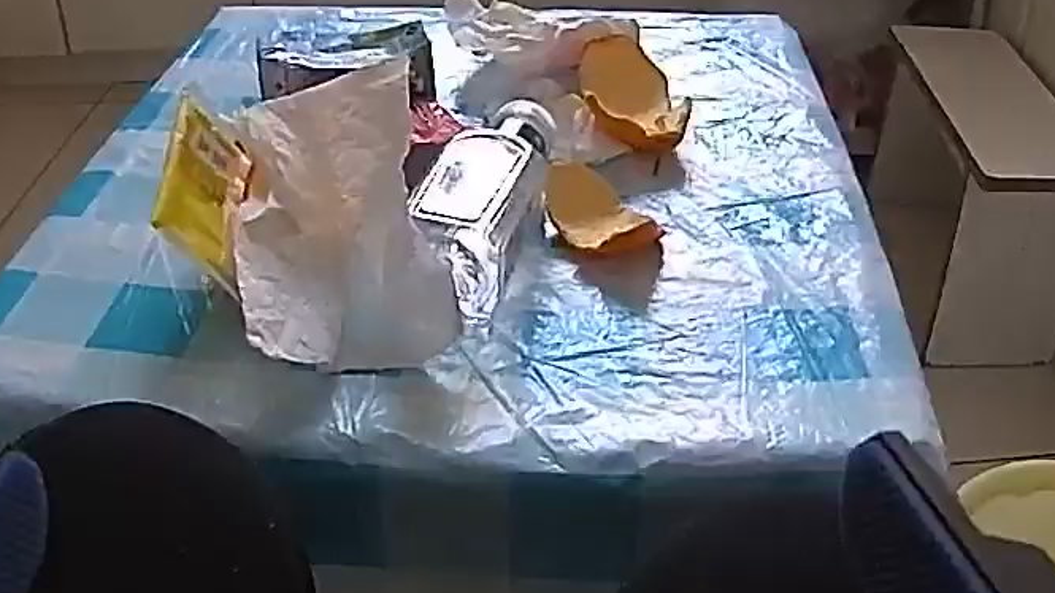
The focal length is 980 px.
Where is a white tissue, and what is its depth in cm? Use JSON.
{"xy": [341, 279], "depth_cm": 49.5}
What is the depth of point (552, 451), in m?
0.40
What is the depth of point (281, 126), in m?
0.51
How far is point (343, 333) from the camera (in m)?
0.47
